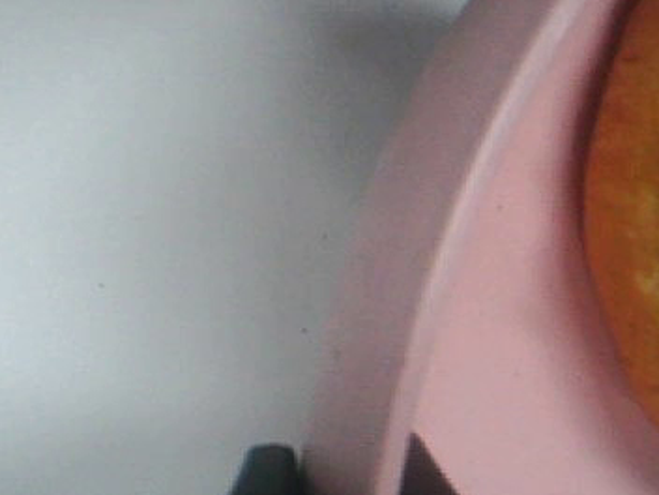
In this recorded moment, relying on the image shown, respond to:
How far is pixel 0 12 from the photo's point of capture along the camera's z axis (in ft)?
0.570

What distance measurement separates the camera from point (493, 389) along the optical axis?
0.480 feet

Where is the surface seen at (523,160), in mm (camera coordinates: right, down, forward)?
(29, -13, 141)

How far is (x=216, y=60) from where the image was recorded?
8.07 inches

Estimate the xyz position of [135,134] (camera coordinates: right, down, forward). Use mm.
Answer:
(-40, -24, 194)

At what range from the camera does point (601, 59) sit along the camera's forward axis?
14.7 cm

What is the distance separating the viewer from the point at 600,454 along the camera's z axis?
0.170 meters

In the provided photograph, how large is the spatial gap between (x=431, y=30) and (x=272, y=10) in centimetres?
5.1

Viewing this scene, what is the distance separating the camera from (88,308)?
0.628 feet

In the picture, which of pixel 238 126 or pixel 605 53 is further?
pixel 238 126

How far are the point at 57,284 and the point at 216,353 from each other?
43 mm

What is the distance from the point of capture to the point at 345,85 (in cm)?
23.0

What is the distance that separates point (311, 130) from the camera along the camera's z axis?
22.5cm

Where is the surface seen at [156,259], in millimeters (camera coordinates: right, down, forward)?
(-37, 3, 201)

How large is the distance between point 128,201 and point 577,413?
0.099 metres

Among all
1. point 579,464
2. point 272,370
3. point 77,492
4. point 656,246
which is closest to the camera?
point 656,246

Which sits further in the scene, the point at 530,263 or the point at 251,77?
the point at 251,77

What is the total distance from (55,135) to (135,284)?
3.5 centimetres

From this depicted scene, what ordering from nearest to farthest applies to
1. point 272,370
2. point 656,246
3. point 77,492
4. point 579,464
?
point 656,246, point 579,464, point 77,492, point 272,370

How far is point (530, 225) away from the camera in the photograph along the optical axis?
14.6cm

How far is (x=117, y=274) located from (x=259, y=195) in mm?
40

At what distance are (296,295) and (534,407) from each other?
85 mm
